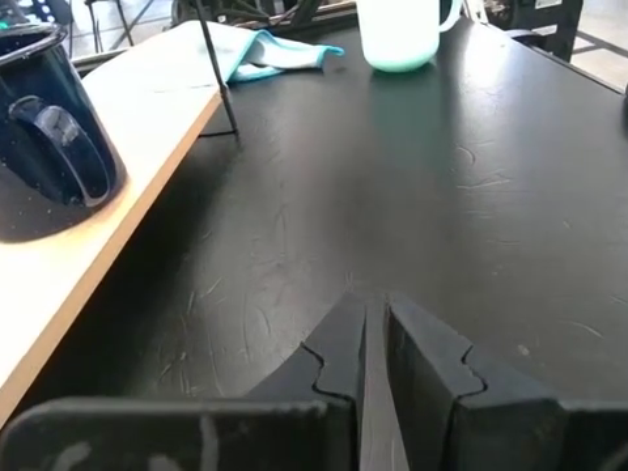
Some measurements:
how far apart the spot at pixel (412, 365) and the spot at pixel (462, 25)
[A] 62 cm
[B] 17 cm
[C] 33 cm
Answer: [A] 62 cm
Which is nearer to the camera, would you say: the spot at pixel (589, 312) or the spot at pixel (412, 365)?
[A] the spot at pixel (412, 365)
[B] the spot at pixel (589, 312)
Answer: [A] the spot at pixel (412, 365)
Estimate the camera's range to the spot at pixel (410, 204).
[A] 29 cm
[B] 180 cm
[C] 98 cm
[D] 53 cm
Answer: [A] 29 cm
